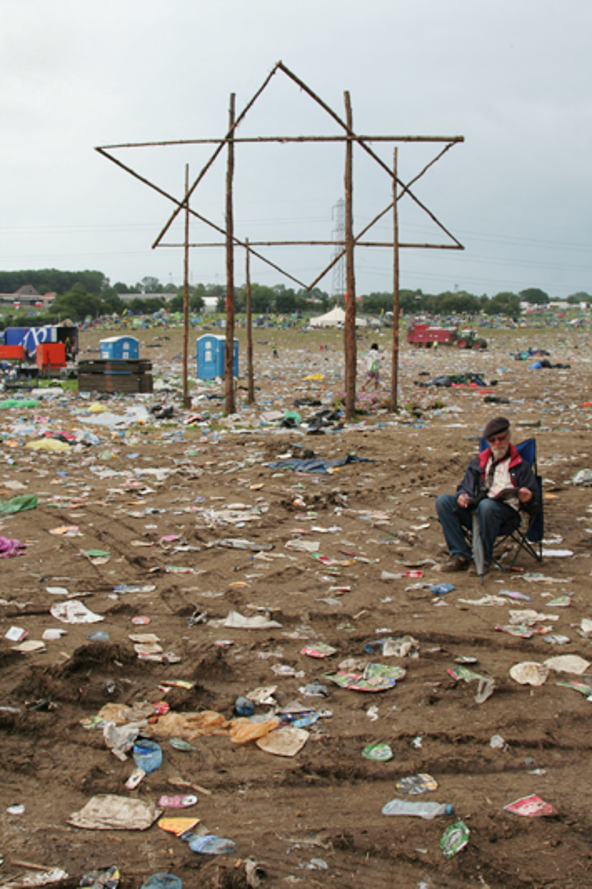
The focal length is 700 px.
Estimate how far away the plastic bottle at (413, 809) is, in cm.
213.1
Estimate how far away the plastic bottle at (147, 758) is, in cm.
242.6
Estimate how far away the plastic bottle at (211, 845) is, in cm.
198.5
